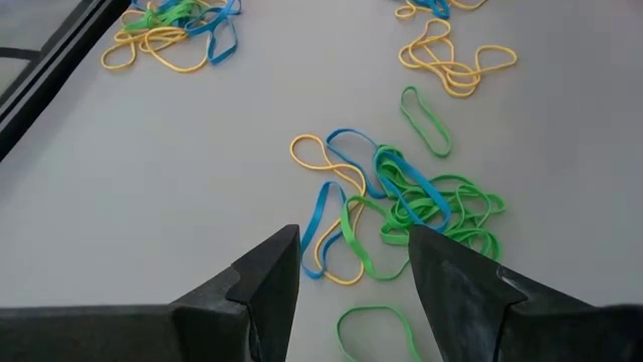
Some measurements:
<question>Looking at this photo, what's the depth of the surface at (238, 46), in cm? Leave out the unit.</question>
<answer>34.8</answer>
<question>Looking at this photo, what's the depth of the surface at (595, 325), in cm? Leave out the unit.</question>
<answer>4.1</answer>
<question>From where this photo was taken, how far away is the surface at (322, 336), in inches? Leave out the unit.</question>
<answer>8.2</answer>
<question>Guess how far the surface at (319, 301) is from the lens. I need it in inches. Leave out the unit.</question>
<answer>8.6</answer>
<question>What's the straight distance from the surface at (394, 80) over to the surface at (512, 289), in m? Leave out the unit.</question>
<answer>0.283</answer>
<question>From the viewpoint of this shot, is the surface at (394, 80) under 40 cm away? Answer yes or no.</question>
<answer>yes</answer>
